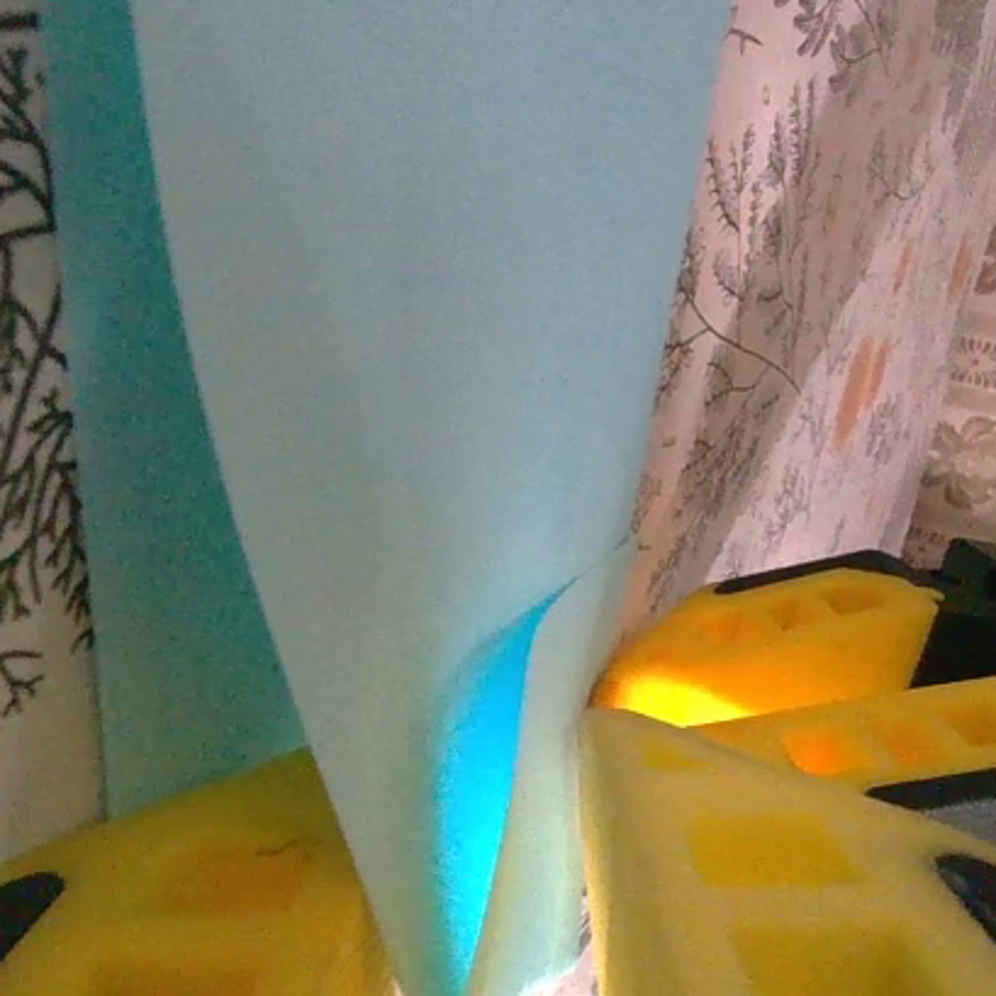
Input: The paper plane at pixel (424, 193): nearer than 4 cm to the end effector's fingertips? Reply YES or NO.
Output: NO
